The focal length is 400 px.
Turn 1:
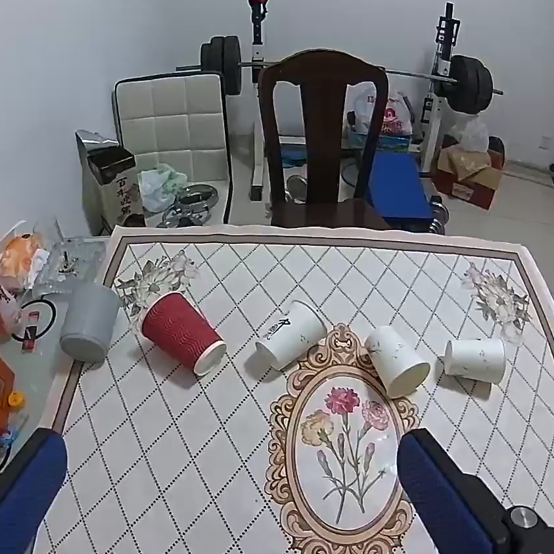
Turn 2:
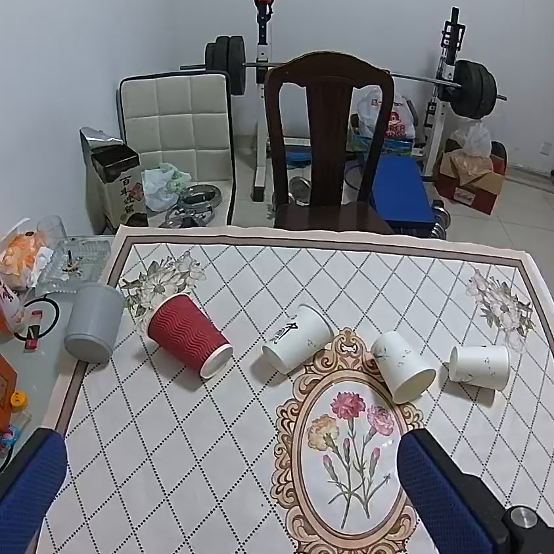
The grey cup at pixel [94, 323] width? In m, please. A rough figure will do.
0.08 m.
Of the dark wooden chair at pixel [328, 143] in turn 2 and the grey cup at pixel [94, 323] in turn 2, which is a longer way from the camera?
The dark wooden chair.
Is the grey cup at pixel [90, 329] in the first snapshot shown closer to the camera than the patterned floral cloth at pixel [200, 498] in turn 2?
No.
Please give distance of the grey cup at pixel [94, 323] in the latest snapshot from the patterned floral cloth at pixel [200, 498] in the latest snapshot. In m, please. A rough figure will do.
0.29 m.
